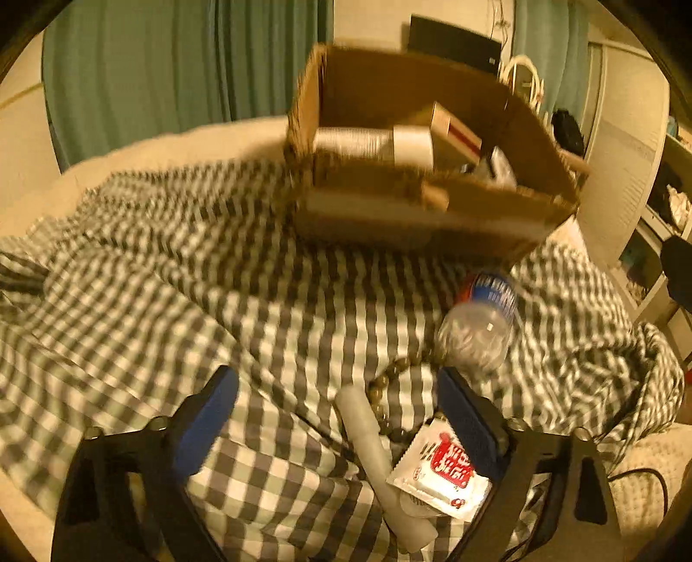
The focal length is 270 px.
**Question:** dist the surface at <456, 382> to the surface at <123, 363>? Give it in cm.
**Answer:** 20.8 cm

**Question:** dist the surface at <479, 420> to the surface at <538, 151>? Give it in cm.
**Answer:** 30.6 cm

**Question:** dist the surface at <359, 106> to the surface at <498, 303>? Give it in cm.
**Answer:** 29.8 cm

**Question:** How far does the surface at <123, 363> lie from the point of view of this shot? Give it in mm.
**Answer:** 144 mm

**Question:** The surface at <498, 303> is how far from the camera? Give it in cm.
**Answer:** 18.6 cm

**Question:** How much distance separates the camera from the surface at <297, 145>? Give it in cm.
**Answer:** 14.5 cm

